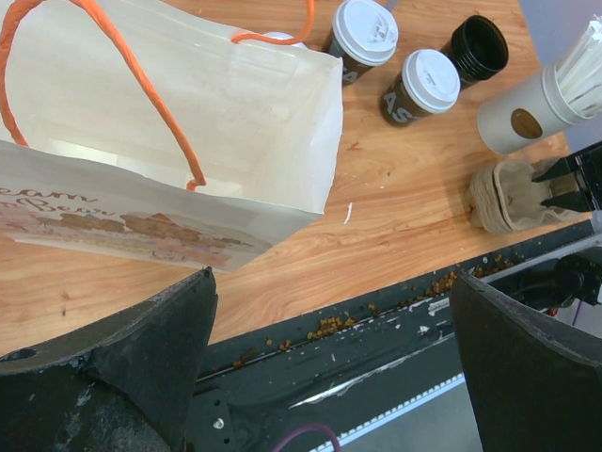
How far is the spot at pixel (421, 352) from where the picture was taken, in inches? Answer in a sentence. Measured from the camera, the spot at pixel (421, 352) is 21.6 inches away.
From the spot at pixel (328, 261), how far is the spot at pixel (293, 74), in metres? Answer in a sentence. The straight-line distance between the spot at pixel (328, 261) and the spot at pixel (293, 74) is 0.294 metres.
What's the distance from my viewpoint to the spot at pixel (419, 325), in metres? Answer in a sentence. The distance between the lens and the spot at pixel (419, 325) is 0.560 metres.
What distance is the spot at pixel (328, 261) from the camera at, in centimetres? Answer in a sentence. The distance between the lens and the spot at pixel (328, 261) is 53.0 centimetres.
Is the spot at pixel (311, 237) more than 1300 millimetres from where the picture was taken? No
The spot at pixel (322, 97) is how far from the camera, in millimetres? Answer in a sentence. In this image, the depth of the spot at pixel (322, 97) is roughly 274 millimetres.
